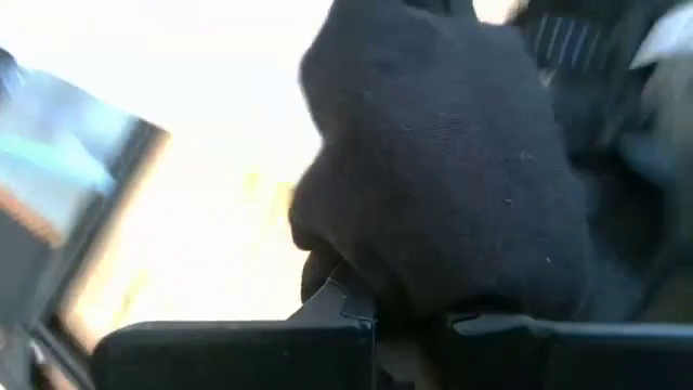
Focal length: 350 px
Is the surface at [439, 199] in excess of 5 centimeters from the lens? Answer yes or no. Yes
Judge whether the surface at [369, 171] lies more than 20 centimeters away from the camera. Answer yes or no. No
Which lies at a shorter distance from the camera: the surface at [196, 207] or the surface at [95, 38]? The surface at [95, 38]
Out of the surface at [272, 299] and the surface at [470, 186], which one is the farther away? The surface at [272, 299]
